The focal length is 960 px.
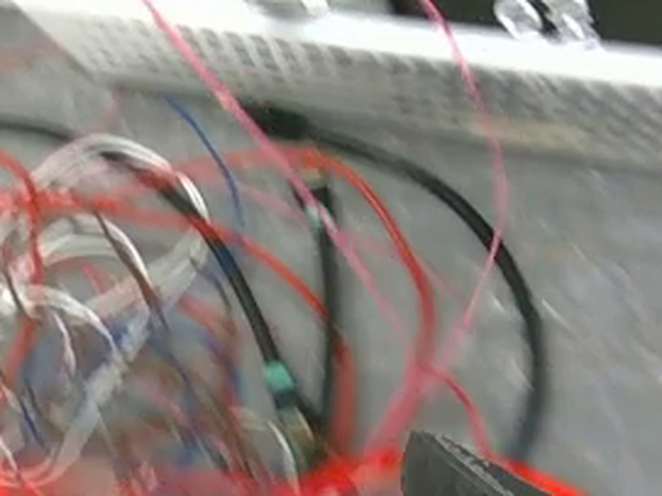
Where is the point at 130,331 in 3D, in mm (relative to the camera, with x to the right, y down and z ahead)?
(-85, 35, 398)

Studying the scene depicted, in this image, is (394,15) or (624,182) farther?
(624,182)

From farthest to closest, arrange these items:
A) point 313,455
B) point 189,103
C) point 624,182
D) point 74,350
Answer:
1. point 189,103
2. point 624,182
3. point 74,350
4. point 313,455

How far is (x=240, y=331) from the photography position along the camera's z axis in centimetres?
40.1

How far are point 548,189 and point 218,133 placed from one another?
0.146m

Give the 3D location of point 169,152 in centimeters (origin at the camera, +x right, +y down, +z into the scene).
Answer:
(-7.6, -4.5, 44.8)

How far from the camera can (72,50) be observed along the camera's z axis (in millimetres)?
442

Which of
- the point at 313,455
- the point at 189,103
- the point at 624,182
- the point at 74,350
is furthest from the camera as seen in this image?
the point at 189,103

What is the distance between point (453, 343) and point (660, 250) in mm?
90

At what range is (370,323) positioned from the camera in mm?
400

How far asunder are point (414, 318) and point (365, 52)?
0.114 metres

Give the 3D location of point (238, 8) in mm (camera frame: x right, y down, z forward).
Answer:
(-34, -85, 347)

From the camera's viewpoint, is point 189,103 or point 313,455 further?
point 189,103

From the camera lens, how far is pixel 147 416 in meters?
0.379

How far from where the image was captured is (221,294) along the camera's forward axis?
408 millimetres

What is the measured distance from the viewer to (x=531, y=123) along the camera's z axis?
1.305 feet

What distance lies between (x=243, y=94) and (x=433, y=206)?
0.323 ft

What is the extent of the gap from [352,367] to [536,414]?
0.071 m

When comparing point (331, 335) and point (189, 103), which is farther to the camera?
point (189, 103)

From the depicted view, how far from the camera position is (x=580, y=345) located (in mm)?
390

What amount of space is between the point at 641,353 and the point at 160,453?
0.188 metres

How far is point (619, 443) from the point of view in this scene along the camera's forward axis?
0.371 meters

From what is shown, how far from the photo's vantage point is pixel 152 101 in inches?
18.28
